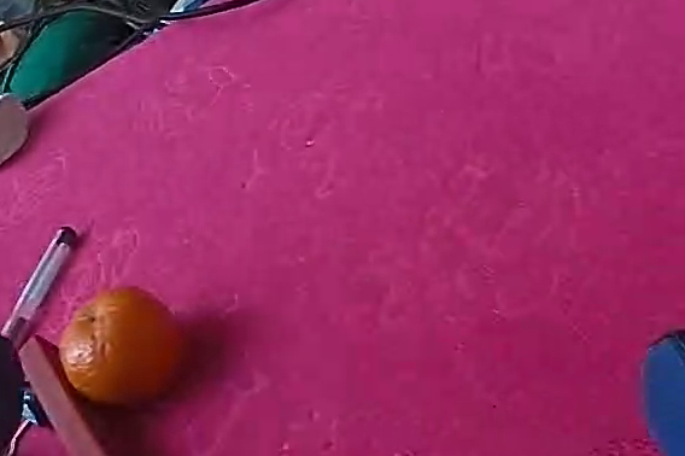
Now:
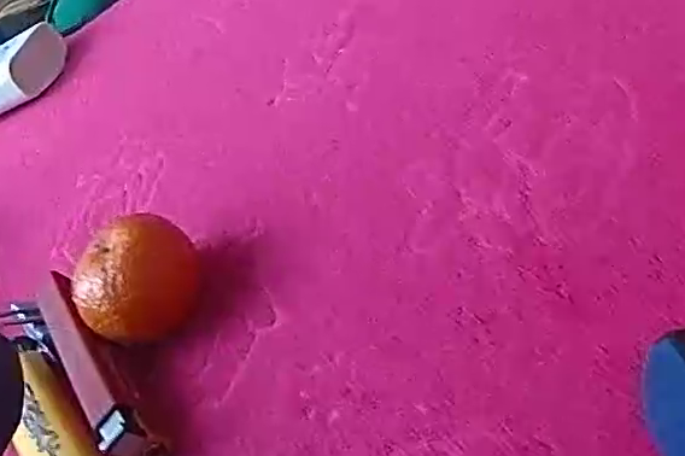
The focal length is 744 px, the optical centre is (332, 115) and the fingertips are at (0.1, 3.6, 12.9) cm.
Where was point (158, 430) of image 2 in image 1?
out of view
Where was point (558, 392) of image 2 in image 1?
[523, 441]
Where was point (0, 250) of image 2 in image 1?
out of view
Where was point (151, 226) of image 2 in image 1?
[135, 297]
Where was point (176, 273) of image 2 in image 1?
[160, 340]
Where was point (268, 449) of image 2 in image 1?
out of view
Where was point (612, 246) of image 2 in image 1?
[564, 318]
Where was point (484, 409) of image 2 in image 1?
out of view
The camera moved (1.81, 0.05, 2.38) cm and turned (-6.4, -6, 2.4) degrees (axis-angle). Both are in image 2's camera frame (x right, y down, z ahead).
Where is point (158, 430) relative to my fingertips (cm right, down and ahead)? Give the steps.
In image 1: out of view, so can't triangulate
Depth by eye ≈ 18.7 cm
Right of the camera ≈ -4.8 cm
Down from the camera ≈ 8.6 cm
From the fingertips = (right, down, depth) − fingertips = (-4.8, 8.6, 18.7) − (0.1, 3.6, 12.9) = (-4.9, 5.0, 5.8) cm
Between the fingers? no
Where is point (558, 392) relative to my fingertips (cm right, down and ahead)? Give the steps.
In image 1: (523, 441)
Lens distortion: large, but it mostly cancels out here
Without the rotation = (523, 441) rotated by (6.4, 6, -2.4) degrees = (611, 345)
Disparity in x = 611 − 558 = 53 px
Pixels from centre = 611 − 332 = 279 px
Depth = (focal length × move right − pixels from centre × move ahead) ÷ disparity = (744 × 1.81 − 279 × 2.38) ÷ 53 = (1346.64 − 664.02) ÷ 53 = 682.62 ÷ 53 = 12.9 cm
Right of the camera ≈ 4.3 cm
Down from the camera ≈ 5.2 cm
From the fingertips = (right, down, depth) − fingertips = (4.3, 5.2, 12.9) − (0.1, 3.6, 12.9) = (4.2, 1.6, 0.0) cm
Between the fingers? maybe
